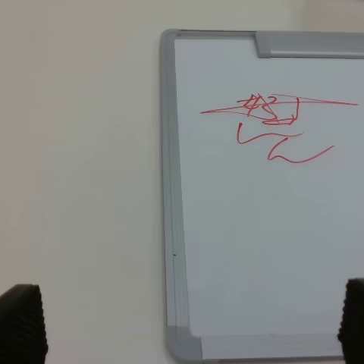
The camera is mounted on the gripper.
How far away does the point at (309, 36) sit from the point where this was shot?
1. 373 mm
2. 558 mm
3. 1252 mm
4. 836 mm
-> 2. 558 mm
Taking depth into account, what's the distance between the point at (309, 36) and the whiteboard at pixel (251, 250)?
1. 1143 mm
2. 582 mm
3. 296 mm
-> 3. 296 mm
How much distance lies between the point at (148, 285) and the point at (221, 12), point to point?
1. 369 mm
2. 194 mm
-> 1. 369 mm
